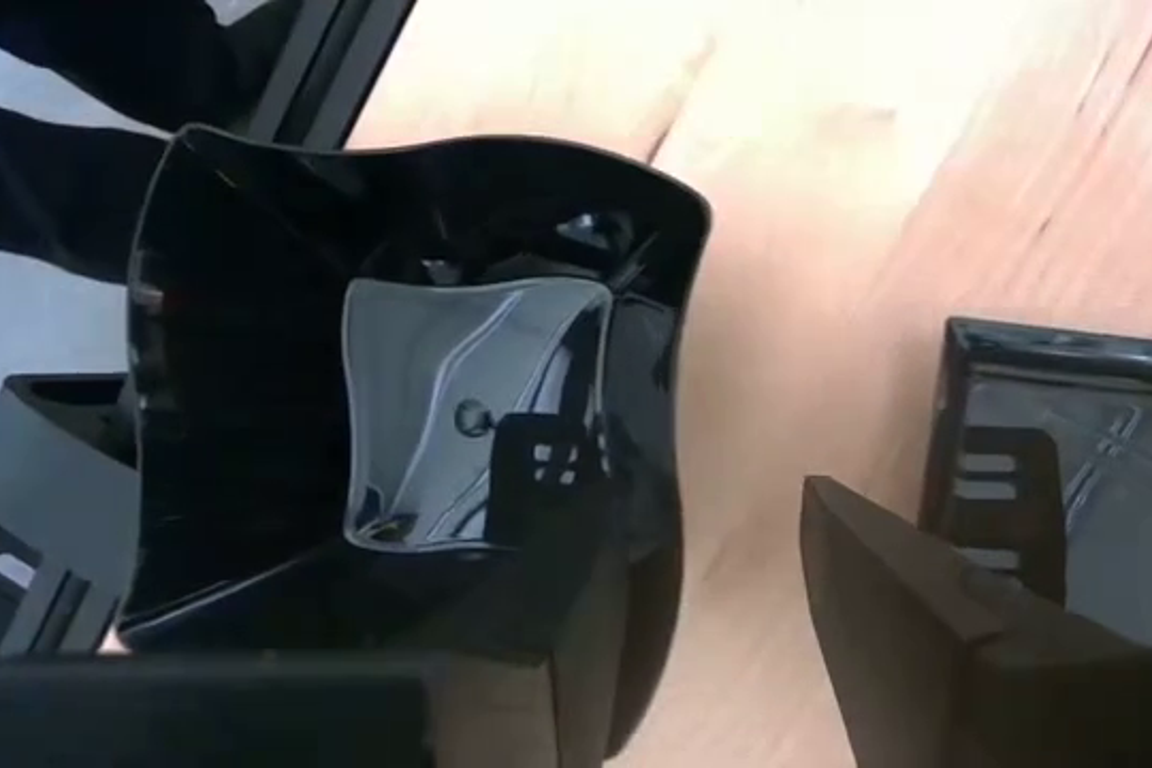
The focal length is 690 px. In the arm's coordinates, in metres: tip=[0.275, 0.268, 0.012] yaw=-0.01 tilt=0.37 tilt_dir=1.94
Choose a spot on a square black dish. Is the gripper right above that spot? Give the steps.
Square black dish: at (1136, 466)
Spot straight below the gripper: (725, 488)
Offset right in the picture ≈ 0.068 m
Offset up in the picture ≈ 0.007 m
Picture right, in the arm's axes = (cos(yaw), sin(yaw)) = (cos(-0.01), sin(-0.01)) = (1.000, -0.010)
Picture up, in the arm's axes = (-sin(yaw), cos(yaw)) = (0.010, 1.000)
Move = offset right × picture right + offset up × picture up = 0.068 × (1.000, -0.010) + 0.007 × (0.010, 1.000) = (0.068, 0.006) m
Goal = tip + move = (0.275, 0.268) + (0.068, 0.006) = (0.343, 0.274) m
Distance to move = √(0.068² + 0.006²) = 0.068 m
Lined up (within 0.02 m)? 0.068 ≥ 0.02, so no
